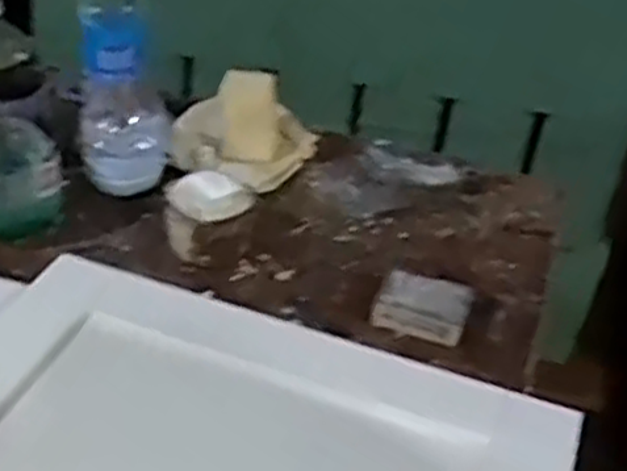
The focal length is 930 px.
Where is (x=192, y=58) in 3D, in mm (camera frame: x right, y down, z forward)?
(-189, -276, 1459)

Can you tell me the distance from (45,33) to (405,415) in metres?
1.139

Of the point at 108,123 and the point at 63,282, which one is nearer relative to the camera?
the point at 63,282

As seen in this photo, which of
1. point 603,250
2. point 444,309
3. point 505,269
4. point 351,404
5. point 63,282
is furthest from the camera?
point 603,250

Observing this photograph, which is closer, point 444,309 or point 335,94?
point 444,309

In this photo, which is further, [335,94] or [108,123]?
[335,94]

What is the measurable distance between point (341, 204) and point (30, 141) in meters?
0.279

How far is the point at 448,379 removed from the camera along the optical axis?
56.0 centimetres

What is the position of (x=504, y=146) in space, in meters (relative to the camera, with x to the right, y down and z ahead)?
(0.304, -0.141, 1.503)

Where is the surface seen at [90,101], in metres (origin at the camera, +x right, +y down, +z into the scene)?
(-0.191, -0.114, 0.792)

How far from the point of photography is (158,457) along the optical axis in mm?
583

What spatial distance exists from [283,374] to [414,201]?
1.139 feet

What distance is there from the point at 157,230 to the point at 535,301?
0.314 meters

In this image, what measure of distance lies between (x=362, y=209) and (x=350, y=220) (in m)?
0.030

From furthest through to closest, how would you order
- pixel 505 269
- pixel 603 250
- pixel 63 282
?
pixel 603 250 → pixel 505 269 → pixel 63 282

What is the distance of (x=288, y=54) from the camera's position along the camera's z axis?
140.9 cm

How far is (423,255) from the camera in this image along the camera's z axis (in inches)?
30.87

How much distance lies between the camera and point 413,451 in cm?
54.1

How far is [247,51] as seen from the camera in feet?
4.670

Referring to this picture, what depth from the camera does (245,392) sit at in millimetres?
563

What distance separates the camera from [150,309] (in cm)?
59.1

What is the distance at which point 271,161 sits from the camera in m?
0.880

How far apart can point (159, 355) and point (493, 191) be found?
425 mm
